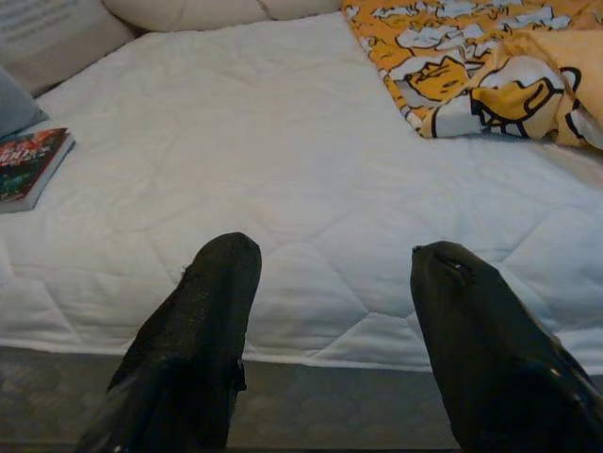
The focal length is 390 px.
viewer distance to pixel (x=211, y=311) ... 67 millimetres
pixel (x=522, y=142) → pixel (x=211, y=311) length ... 530 millimetres
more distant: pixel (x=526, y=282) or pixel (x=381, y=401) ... Pixel (x=381, y=401)
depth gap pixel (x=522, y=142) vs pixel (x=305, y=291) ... 101 millimetres
